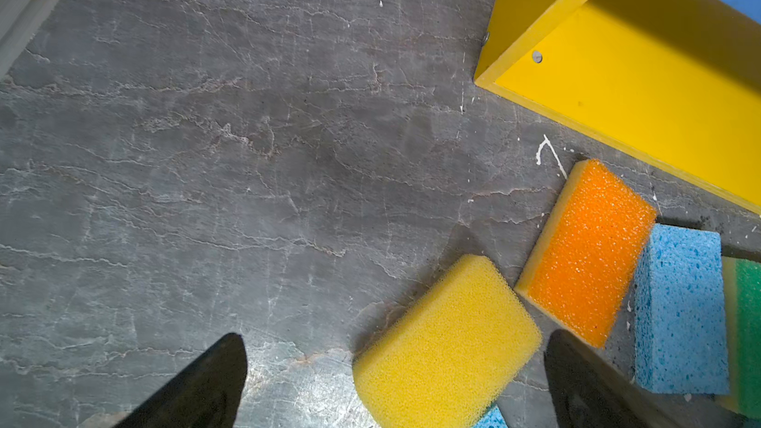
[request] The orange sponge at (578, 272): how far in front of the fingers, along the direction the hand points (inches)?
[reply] Roughly 4.4 in ahead of the tips.
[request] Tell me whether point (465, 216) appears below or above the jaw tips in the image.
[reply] In the image, point (465, 216) is above the jaw tips.
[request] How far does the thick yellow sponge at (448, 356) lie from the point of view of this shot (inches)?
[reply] That's 7.6 in.
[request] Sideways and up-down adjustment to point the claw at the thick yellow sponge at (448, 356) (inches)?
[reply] Approximately 1.3 in to the right and 3.7 in down.
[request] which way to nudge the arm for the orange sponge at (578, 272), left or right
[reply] For the orange sponge at (578, 272), it's right.
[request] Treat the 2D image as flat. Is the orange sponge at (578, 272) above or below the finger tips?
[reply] The orange sponge at (578, 272) appears above the finger tips in the 2D image.
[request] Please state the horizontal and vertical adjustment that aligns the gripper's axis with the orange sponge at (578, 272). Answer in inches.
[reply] The alignment correction needed for the orange sponge at (578, 272) in the gripper's own frame is 5.3 in to the right and 2.9 in down.
